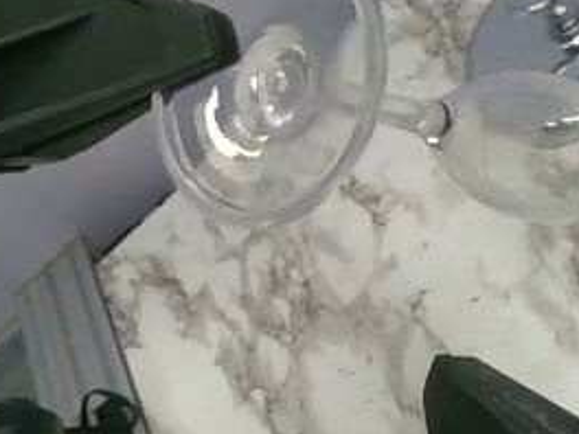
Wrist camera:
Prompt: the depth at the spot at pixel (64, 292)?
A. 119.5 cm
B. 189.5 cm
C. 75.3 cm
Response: C

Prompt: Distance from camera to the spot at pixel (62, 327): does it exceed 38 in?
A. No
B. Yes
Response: A

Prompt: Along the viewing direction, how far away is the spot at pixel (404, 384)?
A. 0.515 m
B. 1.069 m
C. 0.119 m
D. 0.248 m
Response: A

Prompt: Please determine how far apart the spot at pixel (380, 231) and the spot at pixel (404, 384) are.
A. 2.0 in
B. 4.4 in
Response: B

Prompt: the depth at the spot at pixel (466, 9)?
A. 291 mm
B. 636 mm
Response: B

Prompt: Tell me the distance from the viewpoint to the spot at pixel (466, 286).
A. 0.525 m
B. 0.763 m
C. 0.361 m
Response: A

